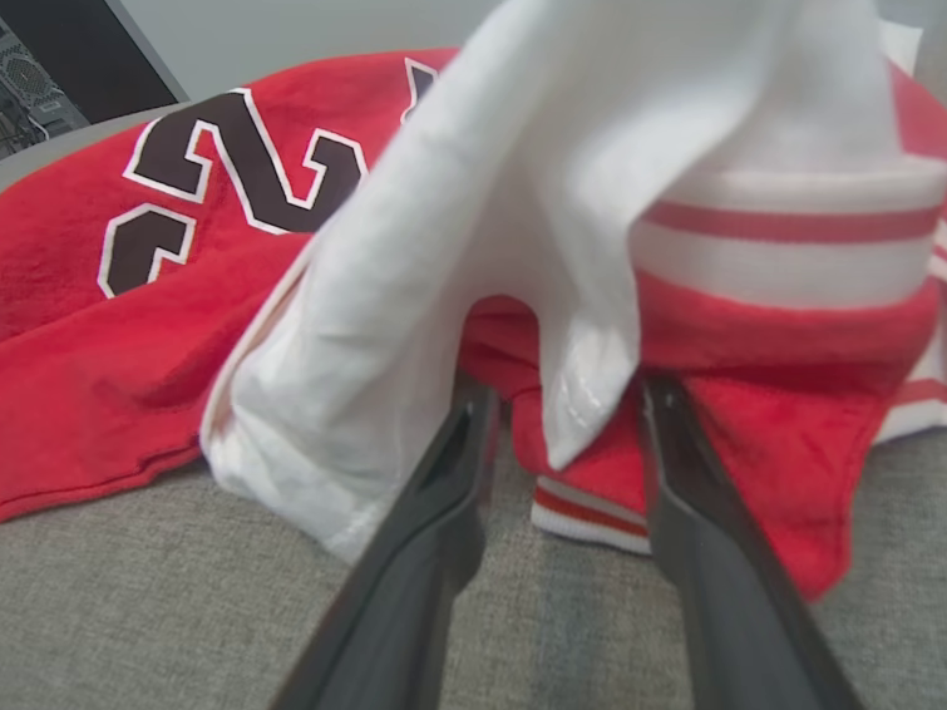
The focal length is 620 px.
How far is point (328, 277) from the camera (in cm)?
8.6
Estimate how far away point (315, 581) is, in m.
0.130
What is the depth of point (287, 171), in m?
0.209
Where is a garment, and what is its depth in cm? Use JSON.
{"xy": [657, 180], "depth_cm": 7.2}
